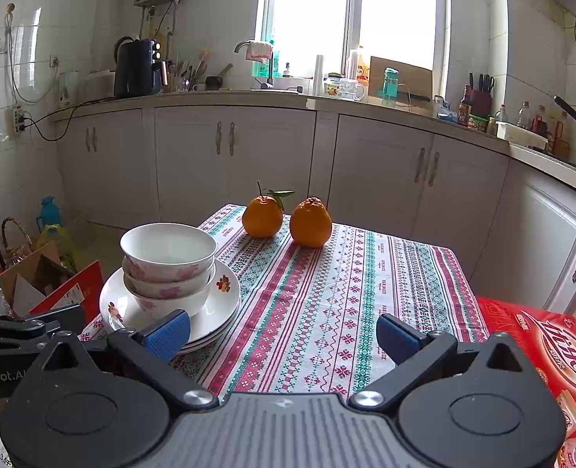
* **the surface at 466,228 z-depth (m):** 1.12
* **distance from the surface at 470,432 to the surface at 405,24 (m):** 1.89
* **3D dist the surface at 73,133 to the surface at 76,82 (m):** 0.34
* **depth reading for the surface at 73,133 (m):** 1.31
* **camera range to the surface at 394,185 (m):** 1.13
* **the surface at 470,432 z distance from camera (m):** 0.04
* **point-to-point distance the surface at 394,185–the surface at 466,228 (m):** 0.40
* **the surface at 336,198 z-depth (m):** 1.21
